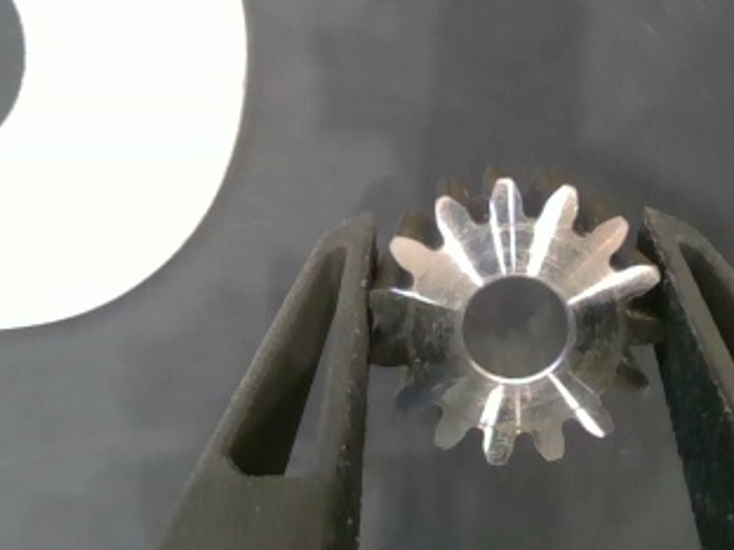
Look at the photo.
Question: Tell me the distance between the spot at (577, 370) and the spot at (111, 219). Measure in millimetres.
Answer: Approx. 125 mm

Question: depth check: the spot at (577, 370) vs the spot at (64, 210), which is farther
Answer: The spot at (64, 210)

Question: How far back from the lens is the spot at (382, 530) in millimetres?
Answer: Approx. 206 mm

